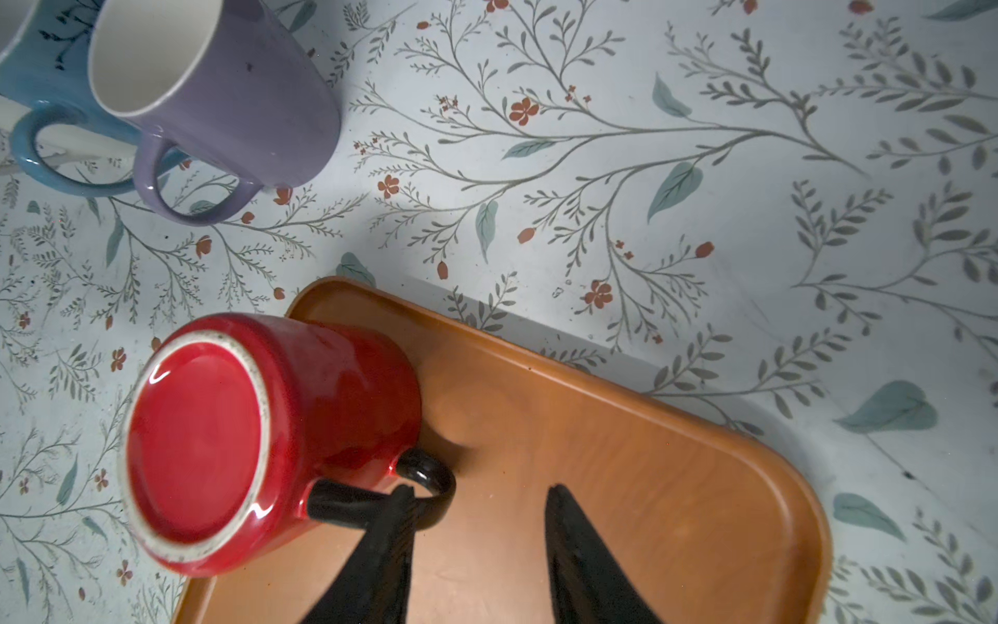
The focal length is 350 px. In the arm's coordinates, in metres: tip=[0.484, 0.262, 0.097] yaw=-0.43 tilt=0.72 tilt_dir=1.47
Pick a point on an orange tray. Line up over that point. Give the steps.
Orange tray: at (705, 514)
Where the gripper would land: (522, 449)
Gap right in the picture ≈ 0.077 m
Gap up in the picture ≈ -0.021 m
Picture right, in the arm's axes = (cos(yaw), sin(yaw)) = (cos(-0.43), sin(-0.43)) = (0.909, -0.417)
Picture up, in the arm's axes = (-sin(yaw), cos(yaw)) = (0.417, 0.909)
Move = gap right × picture right + gap up × picture up = 0.077 × (0.909, -0.417) + (-0.021) × (0.417, 0.909) = (0.061, -0.051) m
Goal = tip + move = (0.484, 0.262) + (0.061, -0.051) = (0.545, 0.211) m
Length of the move = √(0.061² + (-0.051)²) = 0.080 m
Lined up before moving (within 0.02 m)? 0.080 ≥ 0.02, so no
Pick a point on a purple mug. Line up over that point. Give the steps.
Purple mug: at (202, 72)
Where the gripper would land: (522, 449)
Gap right in the picture ≈ -0.121 m
Gap up in the picture ≈ 0.154 m
Picture right, in the arm's axes = (cos(yaw), sin(yaw)) = (cos(-0.43), sin(-0.43)) = (0.909, -0.417)
Picture up, in the arm's axes = (-sin(yaw), cos(yaw)) = (0.417, 0.909)
Move = gap right × picture right + gap up × picture up = -0.121 × (0.909, -0.417) + 0.154 × (0.417, 0.909) = (-0.046, 0.190) m
Goal = tip + move = (0.484, 0.262) + (-0.046, 0.190) = (0.438, 0.452) m
Length of the move = √((-0.046)² + 0.190²) = 0.195 m
Lined up before moving (within 0.02 m)? 0.195 ≥ 0.02, so no
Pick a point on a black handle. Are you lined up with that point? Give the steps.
Black handle: at (344, 505)
Where the gripper would land: (522, 449)
Gap right in the picture ≈ -0.049 m
Gap up in the picture ≈ -0.007 m
Picture right, in the arm's axes = (cos(yaw), sin(yaw)) = (cos(-0.43), sin(-0.43)) = (0.909, -0.417)
Picture up, in the arm's axes = (-sin(yaw), cos(yaw)) = (0.417, 0.909)
Move = gap right × picture right + gap up × picture up = -0.049 × (0.909, -0.417) + (-0.007) × (0.417, 0.909) = (-0.047, 0.014) m
Goal = tip + move = (0.484, 0.262) + (-0.047, 0.014) = (0.437, 0.276) m
Length of the move = √((-0.047)² + 0.014²) = 0.049 m
Lined up (within 0.02 m)? 0.049 ≥ 0.02, so no
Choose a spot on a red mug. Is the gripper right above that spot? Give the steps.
Red mug: at (272, 419)
Where the gripper would land: (522, 449)
Gap right in the picture ≈ -0.064 m
Gap up in the picture ≈ 0.020 m
Picture right, in the arm's axes = (cos(yaw), sin(yaw)) = (cos(-0.43), sin(-0.43)) = (0.909, -0.417)
Picture up, in the arm's axes = (-sin(yaw), cos(yaw)) = (0.417, 0.909)
Move = gap right × picture right + gap up × picture up = -0.064 × (0.909, -0.417) + 0.020 × (0.417, 0.909) = (-0.050, 0.045) m
Goal = tip + move = (0.484, 0.262) + (-0.050, 0.045) = (0.434, 0.307) m
Length of the move = √((-0.050)² + 0.045²) = 0.067 m
Lined up (within 0.02 m)? 0.067 ≥ 0.02, so no
